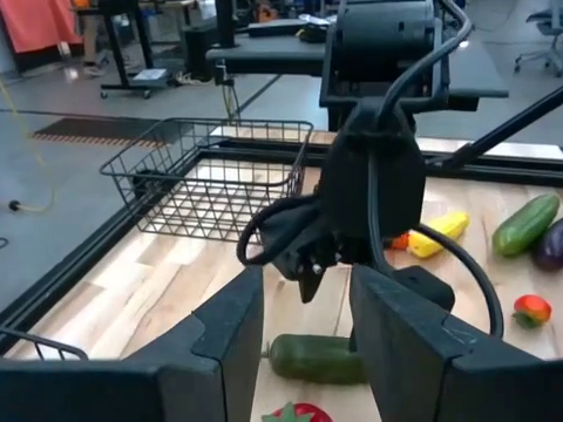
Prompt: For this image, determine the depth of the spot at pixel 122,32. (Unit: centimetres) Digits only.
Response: 444.3

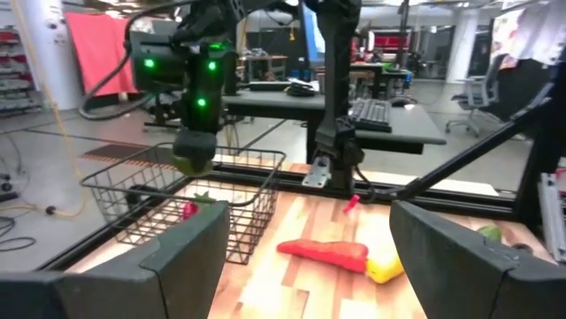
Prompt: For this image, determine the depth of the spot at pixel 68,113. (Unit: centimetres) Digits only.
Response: 521.2

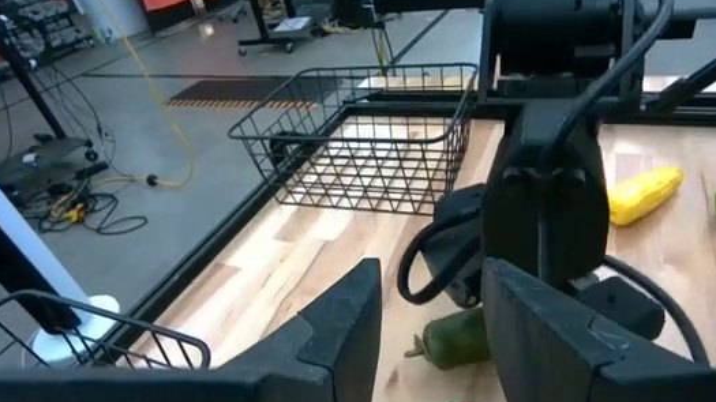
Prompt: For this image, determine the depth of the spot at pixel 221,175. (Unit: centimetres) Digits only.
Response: 255.3

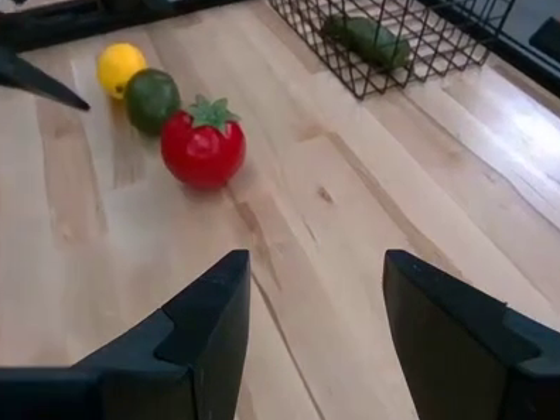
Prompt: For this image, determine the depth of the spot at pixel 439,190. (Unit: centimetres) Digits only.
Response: 38.4

